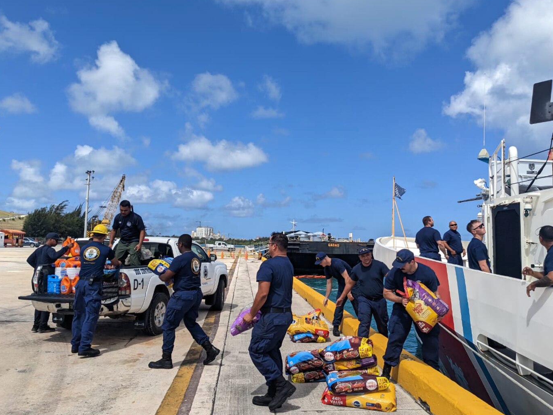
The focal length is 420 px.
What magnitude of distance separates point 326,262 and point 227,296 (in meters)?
6.72

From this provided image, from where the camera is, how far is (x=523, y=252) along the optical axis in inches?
251

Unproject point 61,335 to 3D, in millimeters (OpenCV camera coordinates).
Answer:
(-3663, 2181, 7213)

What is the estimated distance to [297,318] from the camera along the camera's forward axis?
7236 mm

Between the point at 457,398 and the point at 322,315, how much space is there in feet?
13.5

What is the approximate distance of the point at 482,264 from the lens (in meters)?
6.12

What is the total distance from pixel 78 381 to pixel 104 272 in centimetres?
191

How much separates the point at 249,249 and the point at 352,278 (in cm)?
6001

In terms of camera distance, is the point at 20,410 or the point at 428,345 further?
the point at 428,345

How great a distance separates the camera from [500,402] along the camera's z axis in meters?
5.35

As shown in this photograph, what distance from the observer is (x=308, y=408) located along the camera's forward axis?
13.7ft

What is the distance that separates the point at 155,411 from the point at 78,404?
32.4 inches

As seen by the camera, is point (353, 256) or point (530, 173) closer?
point (530, 173)

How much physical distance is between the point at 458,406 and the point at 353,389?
3.21 feet

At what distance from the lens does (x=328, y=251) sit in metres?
25.0

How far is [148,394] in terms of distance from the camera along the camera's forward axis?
4485 mm

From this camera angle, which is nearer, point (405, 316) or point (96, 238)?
point (405, 316)

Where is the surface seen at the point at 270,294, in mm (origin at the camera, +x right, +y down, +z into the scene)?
(-58, 856, 4156)

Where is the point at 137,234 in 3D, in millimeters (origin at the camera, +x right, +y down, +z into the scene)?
(-2486, 492, 7576)

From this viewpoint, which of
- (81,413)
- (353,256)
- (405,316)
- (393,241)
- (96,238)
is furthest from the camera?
(353,256)

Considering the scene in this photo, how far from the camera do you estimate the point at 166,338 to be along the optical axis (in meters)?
5.29

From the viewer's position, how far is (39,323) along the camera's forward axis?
7.24 m

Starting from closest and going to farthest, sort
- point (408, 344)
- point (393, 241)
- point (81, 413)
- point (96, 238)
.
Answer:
point (81, 413) → point (96, 238) → point (408, 344) → point (393, 241)
